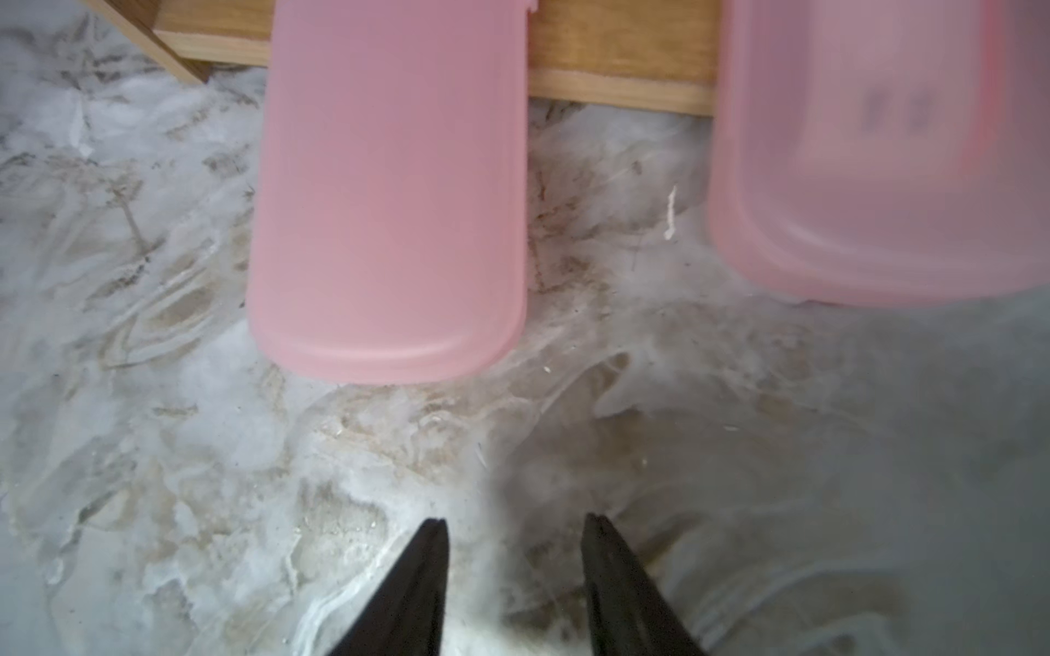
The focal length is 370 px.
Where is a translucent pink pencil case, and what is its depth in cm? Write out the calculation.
Location: (388, 267)
Edges: (259, 189), (524, 192)
Size in the image = √((524 − 259)² + (192 − 189)²) = 265 px
True size ≈ 7.1 cm
Distance = focal length × true size ÷ size in the image = 370 × 7.1 ÷ 265 = 9.9 cm
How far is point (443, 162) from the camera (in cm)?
9.4
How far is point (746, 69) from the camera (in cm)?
9.0
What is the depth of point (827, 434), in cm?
11.1
